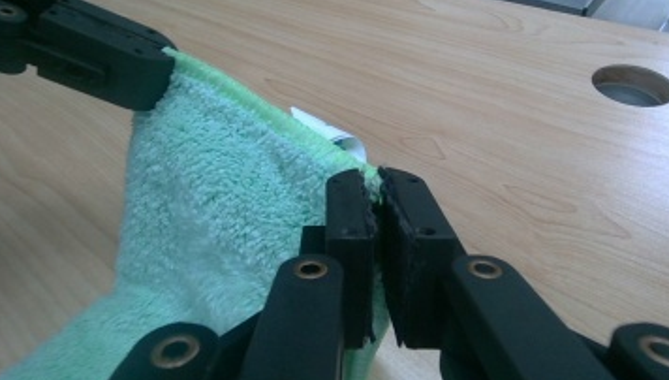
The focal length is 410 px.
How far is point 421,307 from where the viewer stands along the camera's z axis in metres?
0.075

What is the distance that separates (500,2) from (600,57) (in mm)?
113

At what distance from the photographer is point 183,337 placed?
0.181 feet

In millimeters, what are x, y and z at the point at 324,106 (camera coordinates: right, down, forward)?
(-7, -59, 288)

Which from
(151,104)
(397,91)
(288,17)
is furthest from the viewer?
(288,17)

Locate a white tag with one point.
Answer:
(326,128)

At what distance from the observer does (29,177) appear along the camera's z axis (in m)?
0.267

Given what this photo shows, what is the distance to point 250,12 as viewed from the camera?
404mm

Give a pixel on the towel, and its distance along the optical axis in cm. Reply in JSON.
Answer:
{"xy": [213, 200], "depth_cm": 11.1}

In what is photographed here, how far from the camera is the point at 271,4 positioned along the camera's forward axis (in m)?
0.411

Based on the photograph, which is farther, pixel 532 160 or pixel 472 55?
pixel 472 55

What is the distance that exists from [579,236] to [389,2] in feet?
0.944

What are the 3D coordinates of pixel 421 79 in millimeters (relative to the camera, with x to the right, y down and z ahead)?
(64, -81, 298)

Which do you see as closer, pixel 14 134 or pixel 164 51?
pixel 164 51

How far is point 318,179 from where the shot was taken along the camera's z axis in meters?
0.100

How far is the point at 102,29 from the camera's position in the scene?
137 mm

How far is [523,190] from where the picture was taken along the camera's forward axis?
22.1 cm

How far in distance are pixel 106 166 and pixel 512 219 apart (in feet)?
0.818

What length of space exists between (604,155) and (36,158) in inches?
14.29
